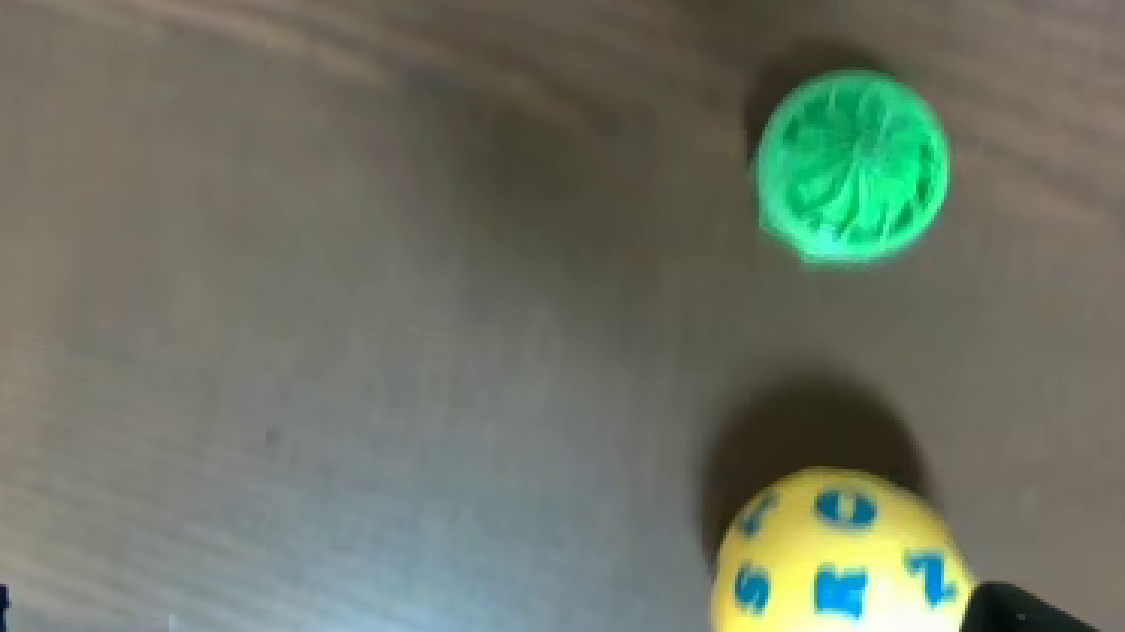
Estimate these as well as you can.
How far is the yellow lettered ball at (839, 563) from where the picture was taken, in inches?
Measured from the camera, the yellow lettered ball at (839, 563) is 8.9 in away.
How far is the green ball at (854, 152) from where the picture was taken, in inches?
Measured from the camera, the green ball at (854, 152) is 10.5 in away.
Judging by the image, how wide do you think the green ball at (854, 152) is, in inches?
The span of the green ball at (854, 152) from edge to edge is 2.1 in.
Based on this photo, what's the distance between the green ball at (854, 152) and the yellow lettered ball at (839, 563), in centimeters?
The distance separating the green ball at (854, 152) and the yellow lettered ball at (839, 563) is roughly 11.1 cm.
